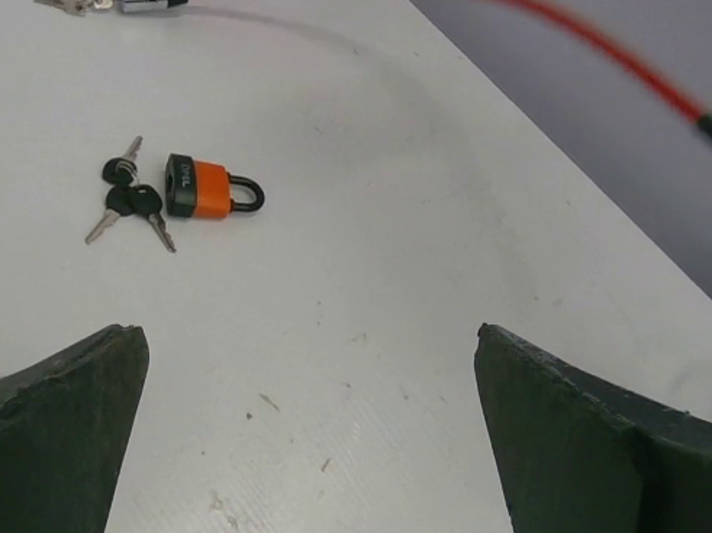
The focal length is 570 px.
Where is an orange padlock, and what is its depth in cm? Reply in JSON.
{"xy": [197, 187], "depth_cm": 39.3}
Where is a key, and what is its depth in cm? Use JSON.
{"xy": [147, 199], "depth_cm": 38.9}
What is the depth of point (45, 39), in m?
0.451
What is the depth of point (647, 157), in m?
0.629
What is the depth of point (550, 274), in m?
0.517
